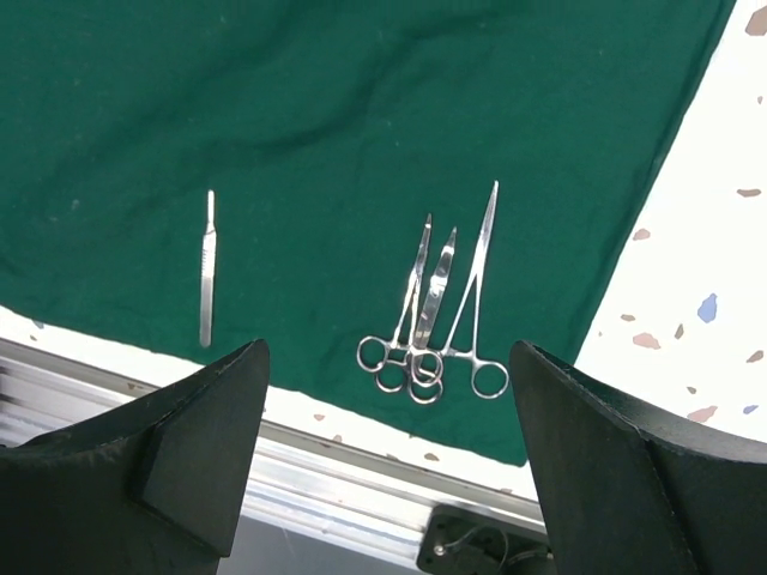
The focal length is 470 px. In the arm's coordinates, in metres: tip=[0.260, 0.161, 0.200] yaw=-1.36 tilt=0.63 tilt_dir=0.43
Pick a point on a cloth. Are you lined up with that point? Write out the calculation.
Cloth: at (339, 120)
Where the gripper would land if lowered straight down: (434, 250)
Offset right in the picture ≈ -0.062 m
Offset up in the picture ≈ 0.086 m
Picture right, in the arm's axes = (cos(yaw), sin(yaw)) = (cos(-1.36), sin(-1.36)) = (0.209, -0.978)
Picture up, in the arm's axes = (-sin(yaw), cos(yaw)) = (0.978, 0.209)
Move = offset right · picture right + offset up · picture up = -0.062 · (0.209, -0.978) + 0.086 · (0.978, 0.209) = (0.071, 0.079) m
Target = tip + move = (0.260, 0.161) + (0.071, 0.079) = (0.331, 0.240) m
Distance to move = √(0.071² + 0.079²) = 0.106 m
Lined up (within 0.02 m)? 0.106 ≥ 0.02, so no
